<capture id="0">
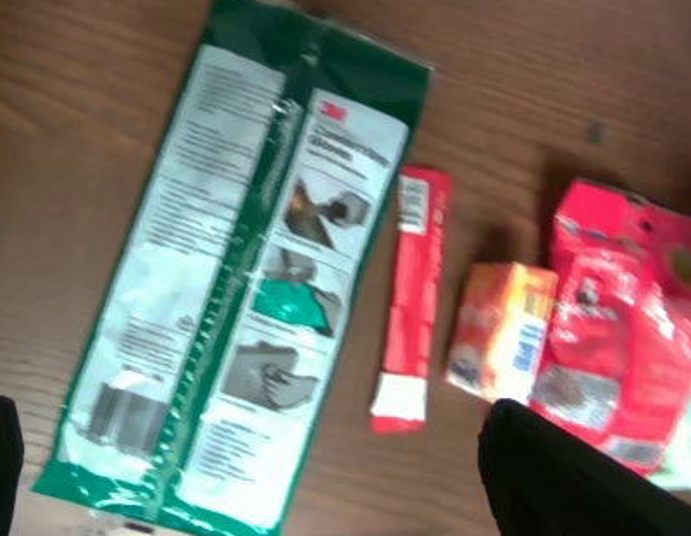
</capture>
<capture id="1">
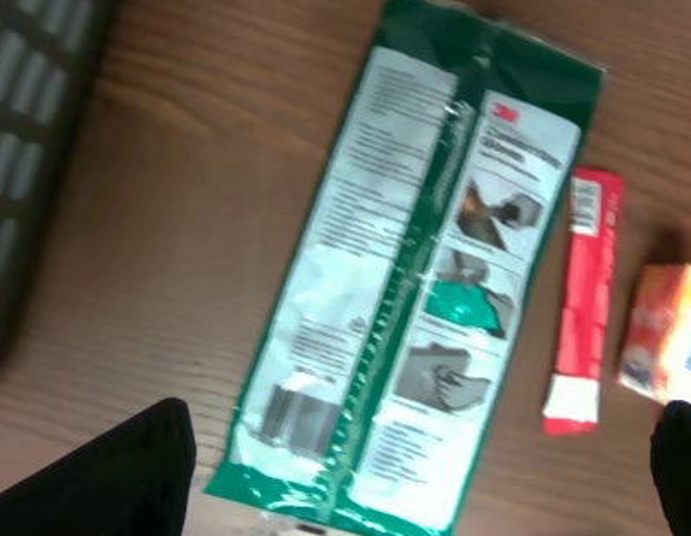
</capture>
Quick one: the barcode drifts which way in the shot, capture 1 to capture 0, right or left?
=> Left
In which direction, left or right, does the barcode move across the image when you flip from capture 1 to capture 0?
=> Left
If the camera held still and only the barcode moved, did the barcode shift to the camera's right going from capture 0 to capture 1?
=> Yes
